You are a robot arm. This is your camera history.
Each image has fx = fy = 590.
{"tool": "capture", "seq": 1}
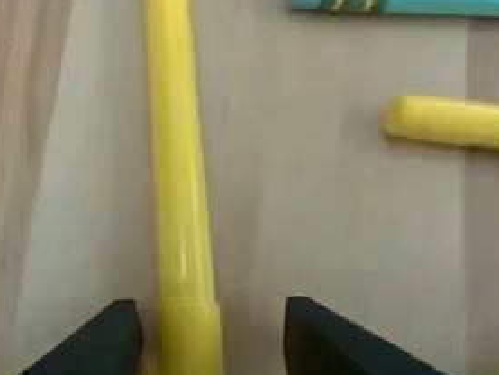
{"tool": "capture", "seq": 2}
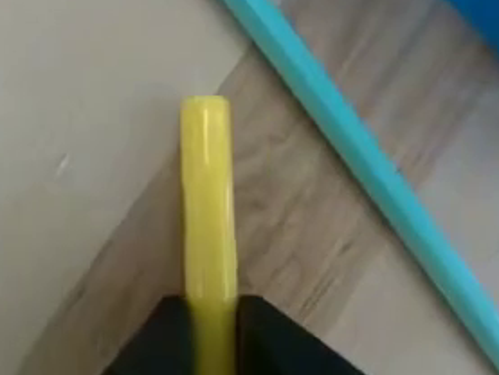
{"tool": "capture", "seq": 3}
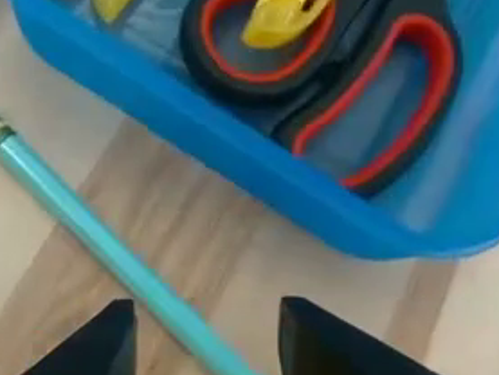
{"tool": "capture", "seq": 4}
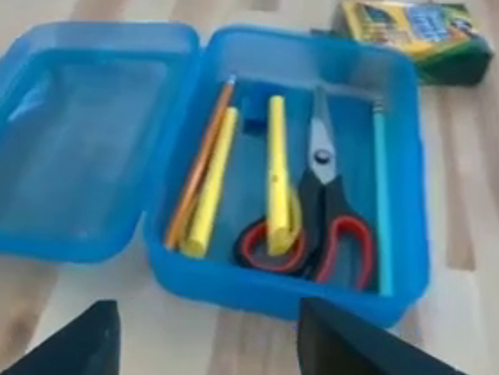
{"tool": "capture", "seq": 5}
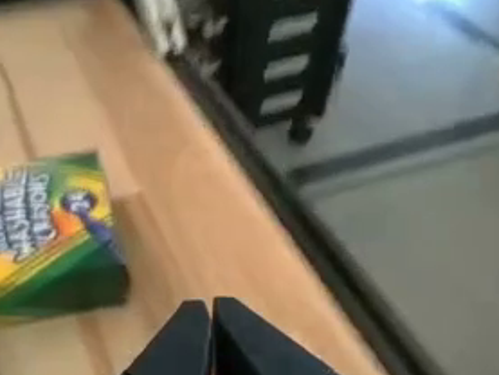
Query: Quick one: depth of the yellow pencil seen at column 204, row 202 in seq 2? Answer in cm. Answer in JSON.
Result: {"value_cm": 10.4}
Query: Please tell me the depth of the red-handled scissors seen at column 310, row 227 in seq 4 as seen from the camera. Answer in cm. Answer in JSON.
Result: {"value_cm": 34.4}
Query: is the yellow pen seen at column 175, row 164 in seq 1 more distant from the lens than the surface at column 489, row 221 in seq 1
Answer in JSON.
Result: {"value": false}
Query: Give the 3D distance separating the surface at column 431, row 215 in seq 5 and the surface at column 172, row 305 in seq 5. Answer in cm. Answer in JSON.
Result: {"value_cm": 116.3}
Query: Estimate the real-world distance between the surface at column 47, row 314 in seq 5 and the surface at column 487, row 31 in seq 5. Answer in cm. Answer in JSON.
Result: {"value_cm": 204.6}
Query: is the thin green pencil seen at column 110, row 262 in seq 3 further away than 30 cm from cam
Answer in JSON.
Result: {"value": false}
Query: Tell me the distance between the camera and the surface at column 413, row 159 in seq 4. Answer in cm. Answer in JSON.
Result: {"value_cm": 36.8}
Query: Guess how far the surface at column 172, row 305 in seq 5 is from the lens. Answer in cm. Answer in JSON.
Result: {"value_cm": 24.7}
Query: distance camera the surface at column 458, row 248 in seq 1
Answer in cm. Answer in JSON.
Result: {"value_cm": 13.9}
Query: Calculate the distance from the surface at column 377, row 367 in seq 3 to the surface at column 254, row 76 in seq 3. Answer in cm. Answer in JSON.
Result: {"value_cm": 10.3}
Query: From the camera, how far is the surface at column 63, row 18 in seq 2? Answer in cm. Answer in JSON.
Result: {"value_cm": 10.4}
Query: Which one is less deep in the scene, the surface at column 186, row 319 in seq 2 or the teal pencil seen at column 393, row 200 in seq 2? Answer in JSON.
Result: {"value": "surface at column 186, row 319 in seq 2"}
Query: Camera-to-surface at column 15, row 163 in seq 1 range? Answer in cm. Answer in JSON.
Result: {"value_cm": 11.6}
